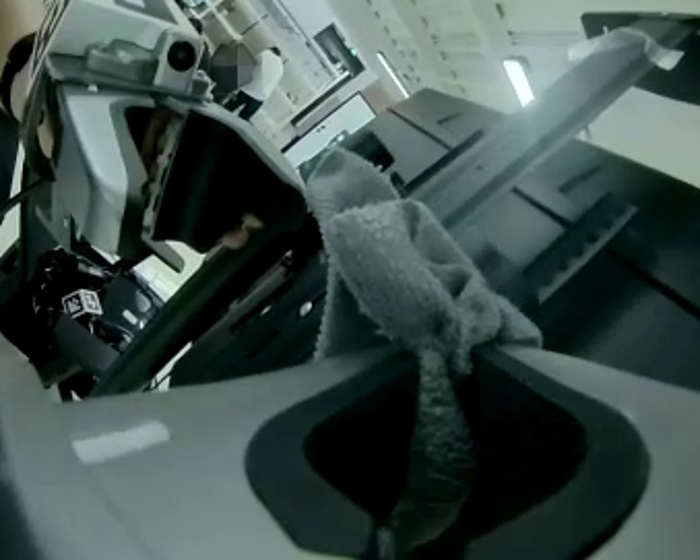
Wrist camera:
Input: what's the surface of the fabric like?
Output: it looks fuzzy and nubby, a bit like terry towelling.
Input: So how far away from us is the cloth at (x=405, y=273) in this picture? Measure in mm. Tell me briefly.
Output: 100 millimeters, roughly.
Input: Depth ordering question: pixel (x=603, y=284) in front of pixel (x=257, y=5) relative to the camera?
Output: Yes
Input: how far away is pixel (x=302, y=284) from the camera in this shot
Measure in mm. Tell me briefly.
Output: About 286 millimeters from the camera.
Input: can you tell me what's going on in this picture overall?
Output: it's a tilted, greenish view from a robot or gripper camera, with a crumpled grey cloth in the middle just past a pale surface with a dark opening. there's dark equipment and a long bar behind it, plus a pale machine part with a round lens on the left. further back you can see a bright room with lights and what looks like a person with a blurred-out head.
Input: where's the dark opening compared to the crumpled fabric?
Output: the dark opening is just below the crumpled fabric in the view.
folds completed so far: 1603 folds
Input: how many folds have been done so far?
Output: 1603 folds
